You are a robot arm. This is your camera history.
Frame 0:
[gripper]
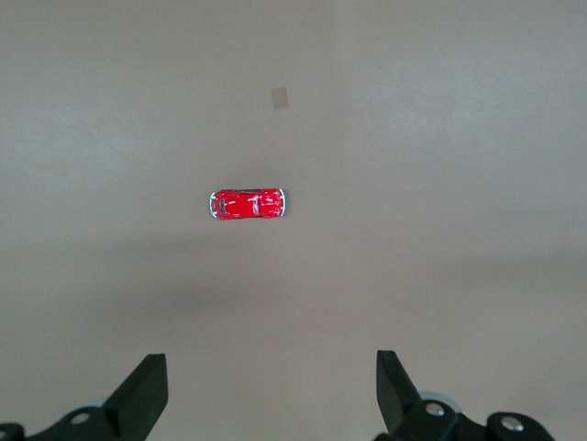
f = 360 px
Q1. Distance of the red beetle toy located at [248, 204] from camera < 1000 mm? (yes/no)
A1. Yes.

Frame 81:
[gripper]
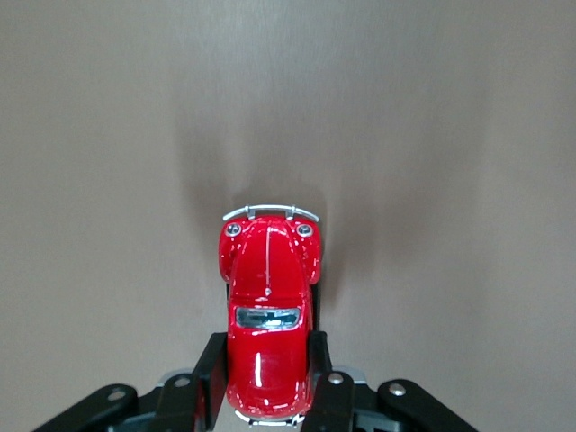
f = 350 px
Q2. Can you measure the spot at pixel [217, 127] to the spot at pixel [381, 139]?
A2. About 68 mm.

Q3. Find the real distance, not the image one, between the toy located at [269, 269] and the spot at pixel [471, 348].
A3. About 105 mm.

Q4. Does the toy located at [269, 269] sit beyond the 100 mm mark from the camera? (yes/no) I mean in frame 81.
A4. Yes.

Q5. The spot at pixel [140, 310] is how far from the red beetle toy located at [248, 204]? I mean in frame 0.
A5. About 259 mm.

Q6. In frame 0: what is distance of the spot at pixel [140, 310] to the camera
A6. About 589 mm.

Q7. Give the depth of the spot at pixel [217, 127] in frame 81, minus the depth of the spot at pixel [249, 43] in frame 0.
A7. -368 mm.

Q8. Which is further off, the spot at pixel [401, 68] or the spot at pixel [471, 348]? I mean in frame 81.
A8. The spot at pixel [471, 348].

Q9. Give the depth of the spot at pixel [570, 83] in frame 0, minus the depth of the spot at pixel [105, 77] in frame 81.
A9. 377 mm.

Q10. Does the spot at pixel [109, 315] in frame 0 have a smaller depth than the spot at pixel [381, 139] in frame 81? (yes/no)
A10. No.

